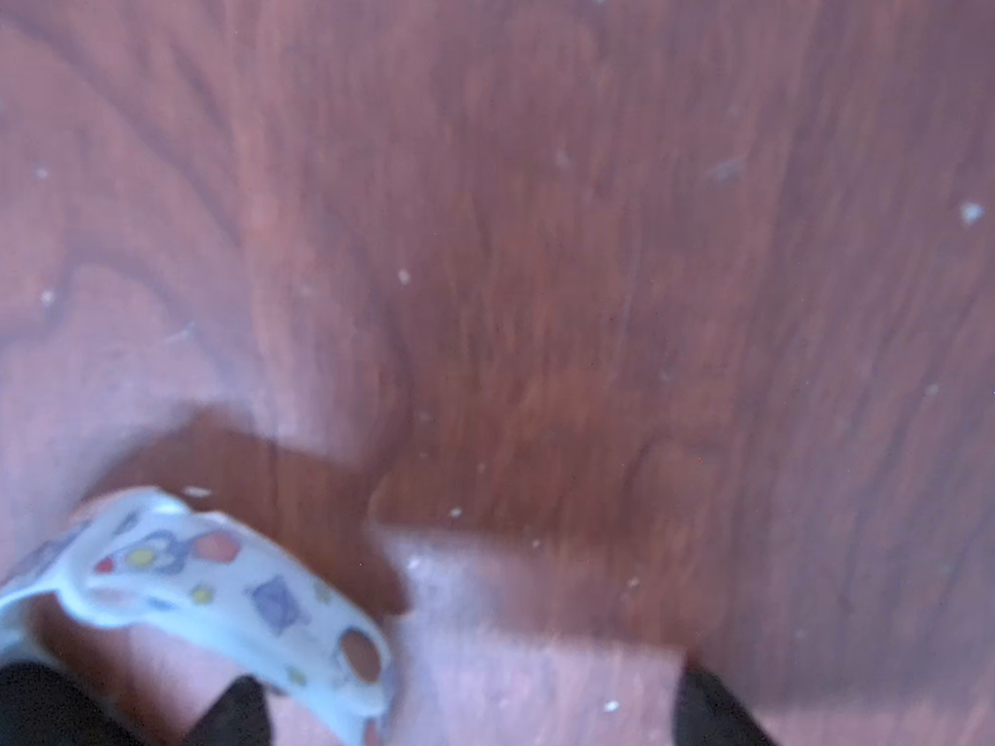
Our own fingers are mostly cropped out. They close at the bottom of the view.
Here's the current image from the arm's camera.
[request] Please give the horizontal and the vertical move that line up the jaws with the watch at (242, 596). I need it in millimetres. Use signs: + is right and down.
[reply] -31, -28
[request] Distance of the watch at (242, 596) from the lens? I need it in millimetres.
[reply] 79
